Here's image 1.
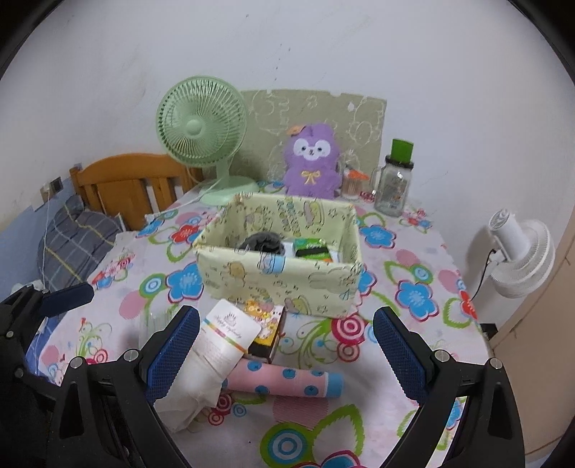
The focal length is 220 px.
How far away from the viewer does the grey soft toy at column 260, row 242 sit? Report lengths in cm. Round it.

~33 cm

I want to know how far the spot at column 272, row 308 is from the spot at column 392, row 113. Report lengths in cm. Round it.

~57 cm

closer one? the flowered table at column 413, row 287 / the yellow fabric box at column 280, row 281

the yellow fabric box

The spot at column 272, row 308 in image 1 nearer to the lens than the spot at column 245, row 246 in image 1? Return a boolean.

true

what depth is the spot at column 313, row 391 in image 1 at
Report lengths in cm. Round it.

~19 cm

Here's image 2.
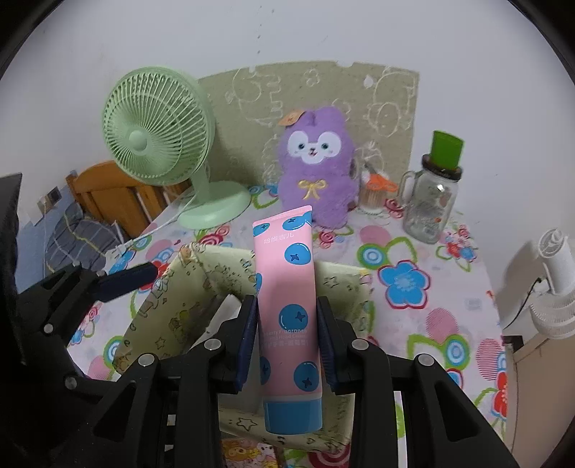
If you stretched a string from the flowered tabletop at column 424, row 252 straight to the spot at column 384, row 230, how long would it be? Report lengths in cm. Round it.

~8 cm

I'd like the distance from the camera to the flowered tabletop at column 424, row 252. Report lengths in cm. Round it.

~33 cm

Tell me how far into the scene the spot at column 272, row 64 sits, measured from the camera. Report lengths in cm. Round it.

~32 cm

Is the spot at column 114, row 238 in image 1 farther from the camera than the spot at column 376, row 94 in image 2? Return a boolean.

true

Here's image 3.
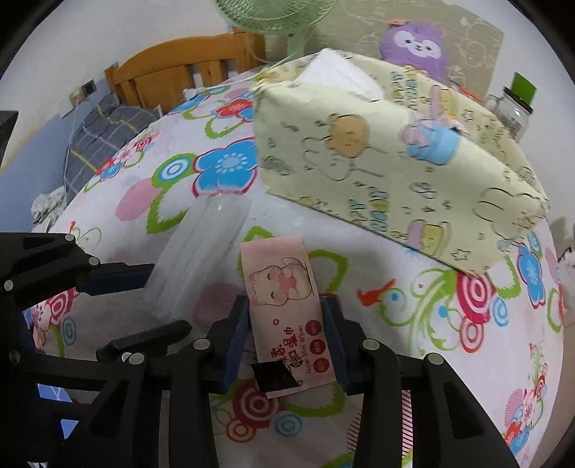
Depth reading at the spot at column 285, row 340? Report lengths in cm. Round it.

~11 cm

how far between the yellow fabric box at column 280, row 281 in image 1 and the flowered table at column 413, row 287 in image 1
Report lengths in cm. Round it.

~23 cm

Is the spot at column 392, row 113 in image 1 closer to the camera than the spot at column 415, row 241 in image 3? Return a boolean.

false

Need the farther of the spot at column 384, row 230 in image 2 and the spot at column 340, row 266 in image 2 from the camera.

the spot at column 384, row 230 in image 2

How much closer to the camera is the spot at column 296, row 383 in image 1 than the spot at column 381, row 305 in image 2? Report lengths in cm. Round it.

7 cm

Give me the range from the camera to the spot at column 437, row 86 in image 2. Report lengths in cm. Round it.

~25 cm

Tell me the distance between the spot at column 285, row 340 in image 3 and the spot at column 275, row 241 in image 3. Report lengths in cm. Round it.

~6 cm

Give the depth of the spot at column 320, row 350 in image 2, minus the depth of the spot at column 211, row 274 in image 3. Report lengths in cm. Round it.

-5 cm

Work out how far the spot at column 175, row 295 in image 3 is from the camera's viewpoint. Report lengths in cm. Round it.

~14 cm

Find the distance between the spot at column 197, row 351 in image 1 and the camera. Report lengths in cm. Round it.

~22 cm

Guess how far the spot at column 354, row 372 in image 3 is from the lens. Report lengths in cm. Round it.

~7 cm

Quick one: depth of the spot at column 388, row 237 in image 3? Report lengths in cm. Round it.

~15 cm

